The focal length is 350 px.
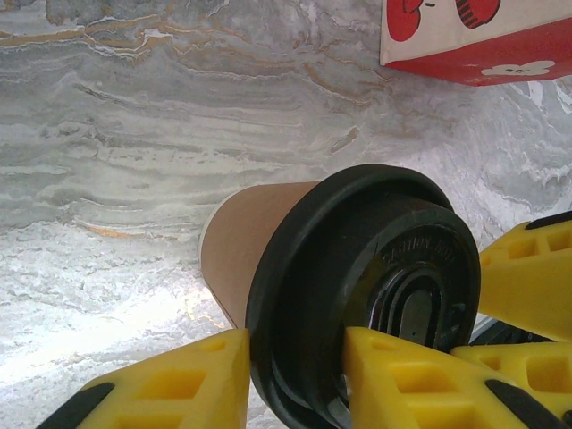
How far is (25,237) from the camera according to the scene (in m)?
0.13

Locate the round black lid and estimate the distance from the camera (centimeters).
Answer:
[375,268], 9.3 centimeters

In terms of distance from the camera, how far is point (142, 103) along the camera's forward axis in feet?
0.49

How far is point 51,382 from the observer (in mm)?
147

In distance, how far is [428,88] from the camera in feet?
0.80

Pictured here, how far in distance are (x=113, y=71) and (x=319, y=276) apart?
122mm

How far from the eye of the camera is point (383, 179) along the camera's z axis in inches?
4.01

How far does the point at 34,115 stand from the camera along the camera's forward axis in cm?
13.0

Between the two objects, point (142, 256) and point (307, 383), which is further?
point (142, 256)

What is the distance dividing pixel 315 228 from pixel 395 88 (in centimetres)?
17.1

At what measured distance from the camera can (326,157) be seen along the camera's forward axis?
20.6 centimetres

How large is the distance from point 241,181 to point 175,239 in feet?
0.14

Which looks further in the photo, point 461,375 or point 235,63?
point 235,63

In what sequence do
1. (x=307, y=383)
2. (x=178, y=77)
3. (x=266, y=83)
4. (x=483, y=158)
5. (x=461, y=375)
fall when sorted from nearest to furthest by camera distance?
1. (x=461, y=375)
2. (x=307, y=383)
3. (x=178, y=77)
4. (x=266, y=83)
5. (x=483, y=158)

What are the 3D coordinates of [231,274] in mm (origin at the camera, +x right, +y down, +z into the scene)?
(-21, 21, 124)

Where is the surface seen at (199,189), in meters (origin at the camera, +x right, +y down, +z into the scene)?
(-0.044, -0.012, 0.169)

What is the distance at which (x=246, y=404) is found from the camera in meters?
0.09

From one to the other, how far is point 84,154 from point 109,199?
0.81 inches
